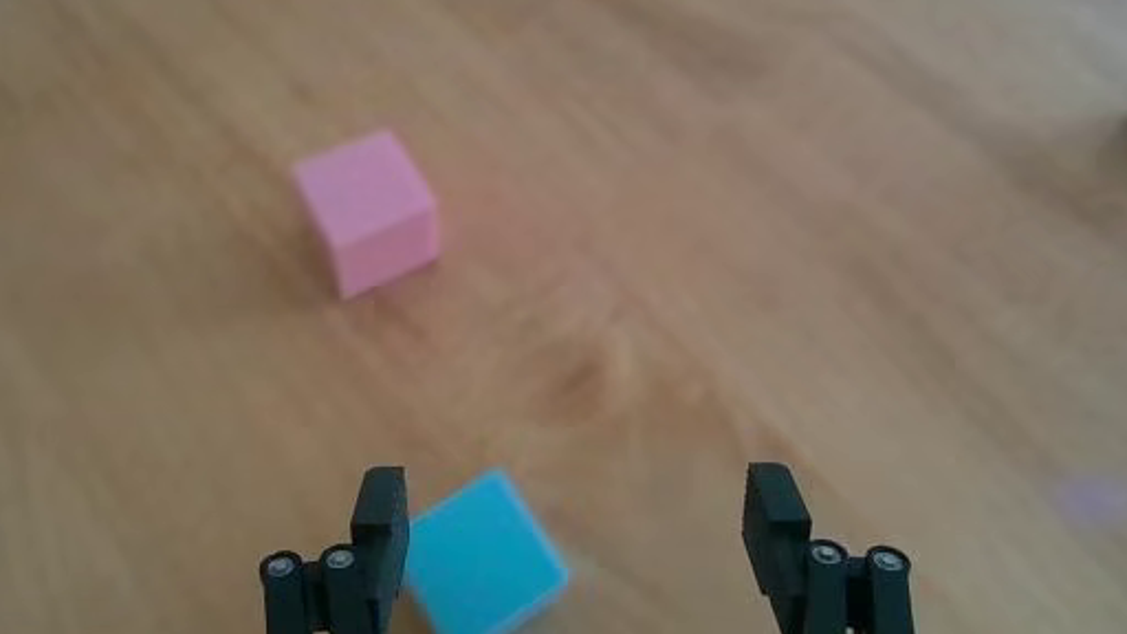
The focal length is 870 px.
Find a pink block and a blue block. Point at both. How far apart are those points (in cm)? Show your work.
Pink block: at (368, 210), depth ≈ 23.4 cm
Blue block: at (483, 560), depth ≈ 19.1 cm
Difference across the image ≈ 8.7 cm
Depth difference = 23.4 - 19.1 = 4.3 cm
Total distance = √(difference across the image² + depth difference²) = √(8.7² + 4.3²) = 9.7 cm
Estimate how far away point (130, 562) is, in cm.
21.3
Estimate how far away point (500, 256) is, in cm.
26.5
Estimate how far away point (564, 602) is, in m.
0.216
